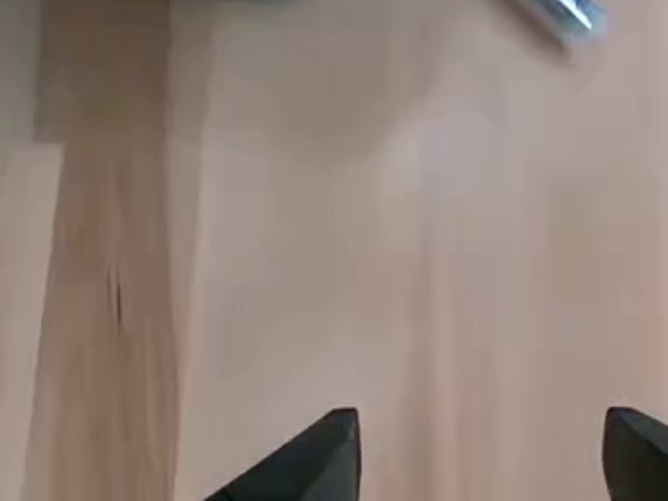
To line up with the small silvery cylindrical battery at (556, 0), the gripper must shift right.
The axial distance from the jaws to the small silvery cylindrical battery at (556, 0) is 11.2 centimetres.
